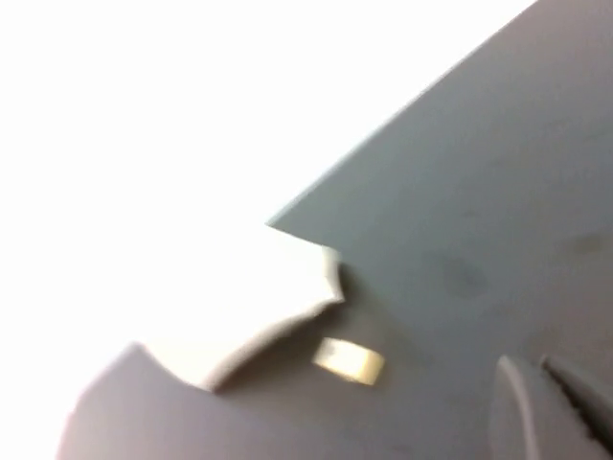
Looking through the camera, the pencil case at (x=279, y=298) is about 50 cm away.
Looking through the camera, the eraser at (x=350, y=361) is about 42 cm away.
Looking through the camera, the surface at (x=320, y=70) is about 62 cm away.
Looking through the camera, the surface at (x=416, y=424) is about 34 cm away.
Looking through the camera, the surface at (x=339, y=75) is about 62 cm away.
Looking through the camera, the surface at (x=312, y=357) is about 46 cm away.
